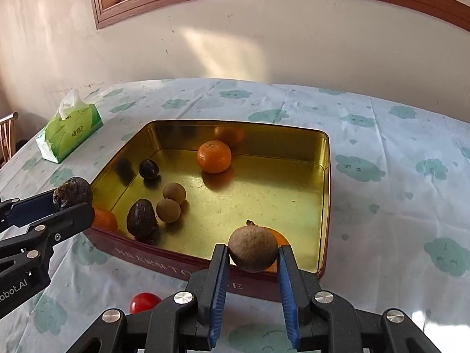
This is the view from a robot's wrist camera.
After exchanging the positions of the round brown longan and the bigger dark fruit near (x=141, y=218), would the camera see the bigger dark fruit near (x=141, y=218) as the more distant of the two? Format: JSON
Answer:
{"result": "no"}
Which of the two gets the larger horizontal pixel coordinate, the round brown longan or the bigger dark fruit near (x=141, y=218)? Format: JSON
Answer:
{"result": "the round brown longan"}
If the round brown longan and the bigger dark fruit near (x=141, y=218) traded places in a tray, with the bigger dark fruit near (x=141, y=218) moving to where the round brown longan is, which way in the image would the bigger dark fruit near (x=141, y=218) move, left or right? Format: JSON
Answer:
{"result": "right"}
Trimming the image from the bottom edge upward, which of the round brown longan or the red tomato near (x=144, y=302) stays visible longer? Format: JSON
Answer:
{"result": "the round brown longan"}
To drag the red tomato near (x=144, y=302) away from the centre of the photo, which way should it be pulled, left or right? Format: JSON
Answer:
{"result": "left"}
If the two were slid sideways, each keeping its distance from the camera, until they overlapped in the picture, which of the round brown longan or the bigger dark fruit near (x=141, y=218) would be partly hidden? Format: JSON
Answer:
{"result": "the bigger dark fruit"}
